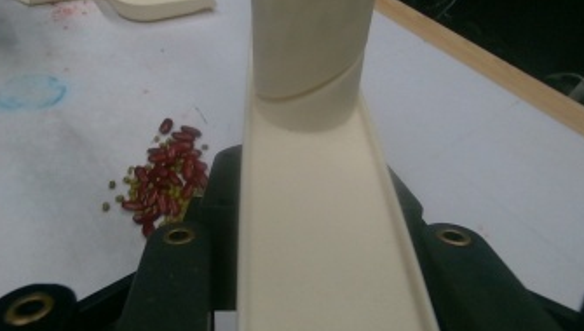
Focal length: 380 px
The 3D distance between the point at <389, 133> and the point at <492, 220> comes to 3.9 in.
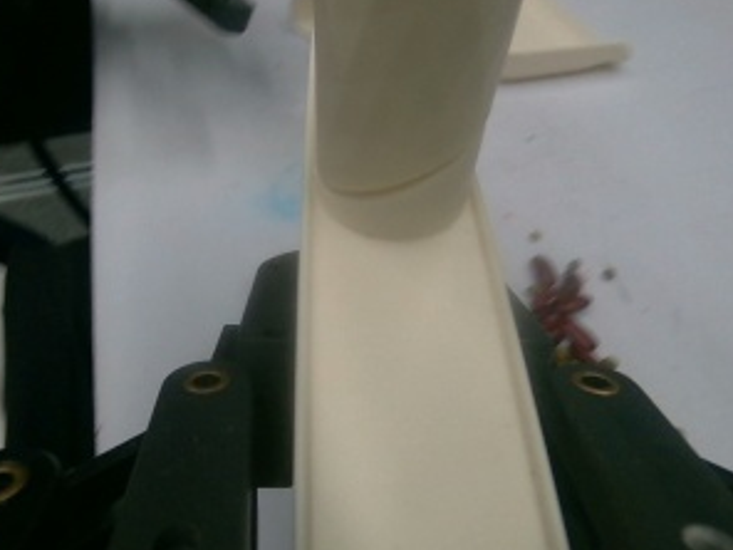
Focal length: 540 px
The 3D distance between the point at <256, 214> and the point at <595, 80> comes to 8.7 in.
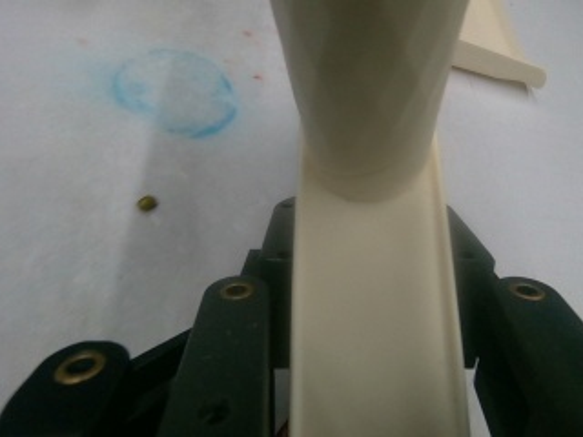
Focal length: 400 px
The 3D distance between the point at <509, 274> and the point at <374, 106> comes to 5.2 in.
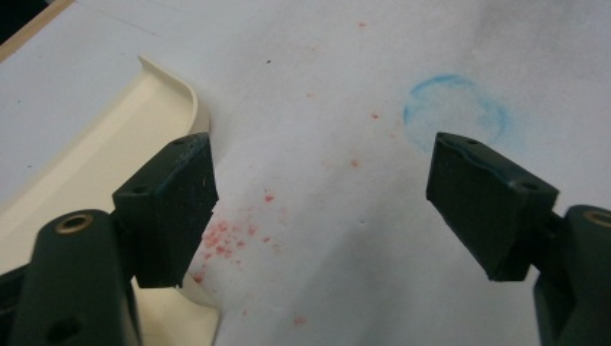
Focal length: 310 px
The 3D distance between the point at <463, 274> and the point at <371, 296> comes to 1.4 in.
